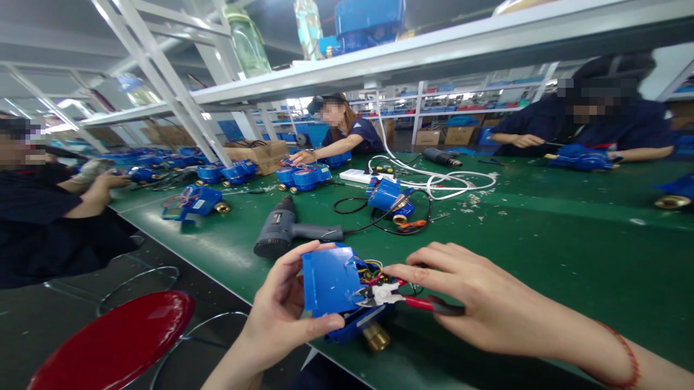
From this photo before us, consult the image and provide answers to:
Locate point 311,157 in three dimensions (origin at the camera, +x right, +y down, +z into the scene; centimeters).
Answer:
(-17.2, -22.8, 75.8)

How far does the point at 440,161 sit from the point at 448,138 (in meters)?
4.12

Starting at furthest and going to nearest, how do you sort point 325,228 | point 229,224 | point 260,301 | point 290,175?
point 290,175 → point 229,224 → point 325,228 → point 260,301

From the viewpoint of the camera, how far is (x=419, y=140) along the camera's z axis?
4291mm

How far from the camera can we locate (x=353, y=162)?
1.06 m

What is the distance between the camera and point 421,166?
0.89 metres

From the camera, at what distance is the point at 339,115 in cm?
103.1

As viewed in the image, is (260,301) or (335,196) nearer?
(260,301)

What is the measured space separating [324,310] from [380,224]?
0.33 metres

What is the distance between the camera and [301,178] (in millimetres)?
646

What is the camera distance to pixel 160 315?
52.5 cm

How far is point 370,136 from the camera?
104.8 centimetres

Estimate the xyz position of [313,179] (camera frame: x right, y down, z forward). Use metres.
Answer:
(-0.143, -0.091, 0.666)

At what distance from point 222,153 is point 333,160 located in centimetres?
52.7

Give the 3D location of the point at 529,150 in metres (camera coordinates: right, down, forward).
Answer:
(1.014, -0.347, 0.980)

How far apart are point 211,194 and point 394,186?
580 mm

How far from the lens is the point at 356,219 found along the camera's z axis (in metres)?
0.50

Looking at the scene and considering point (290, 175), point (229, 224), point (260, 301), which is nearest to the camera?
point (260, 301)

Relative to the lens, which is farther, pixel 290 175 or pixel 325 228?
pixel 290 175

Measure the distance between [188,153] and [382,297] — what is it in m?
1.80

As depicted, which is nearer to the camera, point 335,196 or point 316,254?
point 316,254

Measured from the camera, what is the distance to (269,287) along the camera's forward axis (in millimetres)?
157

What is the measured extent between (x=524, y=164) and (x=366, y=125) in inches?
33.60
